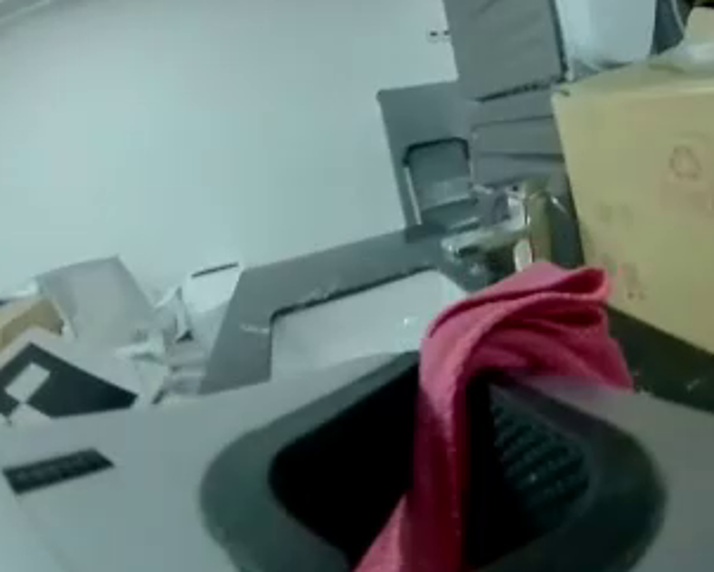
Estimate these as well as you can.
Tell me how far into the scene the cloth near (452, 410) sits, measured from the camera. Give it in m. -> 0.102 m
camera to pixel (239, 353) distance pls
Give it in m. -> 0.527 m
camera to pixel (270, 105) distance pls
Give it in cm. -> 213.7 cm
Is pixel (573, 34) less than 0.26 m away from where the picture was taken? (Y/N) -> N
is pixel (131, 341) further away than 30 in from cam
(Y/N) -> Y
